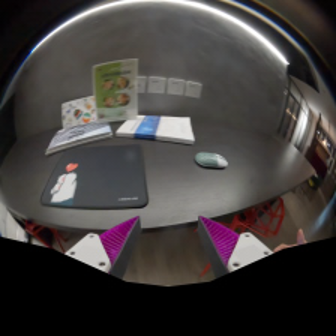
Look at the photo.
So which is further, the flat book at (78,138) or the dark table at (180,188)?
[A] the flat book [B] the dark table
A
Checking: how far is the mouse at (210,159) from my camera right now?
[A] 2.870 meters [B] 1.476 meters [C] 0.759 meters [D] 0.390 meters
D
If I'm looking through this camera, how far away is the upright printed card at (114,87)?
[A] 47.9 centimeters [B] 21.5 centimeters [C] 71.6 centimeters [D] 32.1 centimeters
A
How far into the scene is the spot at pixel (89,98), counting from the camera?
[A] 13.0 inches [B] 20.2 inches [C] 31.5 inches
B
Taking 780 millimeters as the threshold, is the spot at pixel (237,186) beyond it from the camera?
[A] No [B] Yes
A
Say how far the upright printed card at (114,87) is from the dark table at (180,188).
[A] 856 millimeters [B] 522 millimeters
B
